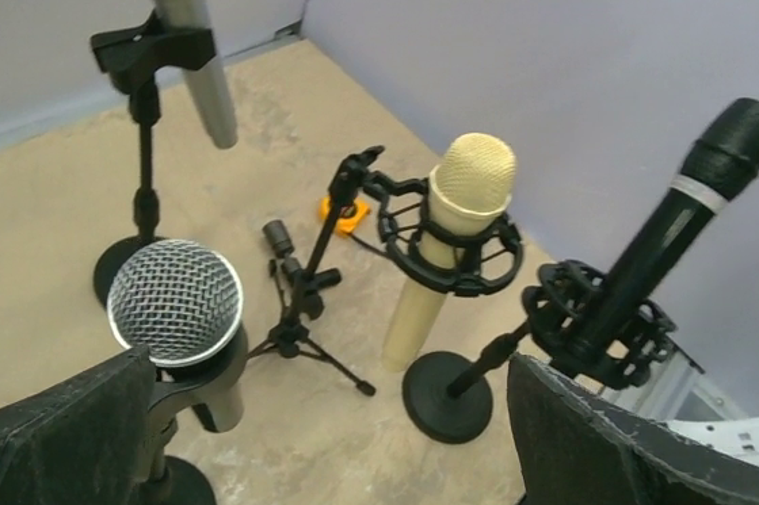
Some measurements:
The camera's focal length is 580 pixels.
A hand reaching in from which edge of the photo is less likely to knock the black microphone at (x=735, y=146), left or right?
left
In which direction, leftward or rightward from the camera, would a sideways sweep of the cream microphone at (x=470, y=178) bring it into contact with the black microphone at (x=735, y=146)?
rightward
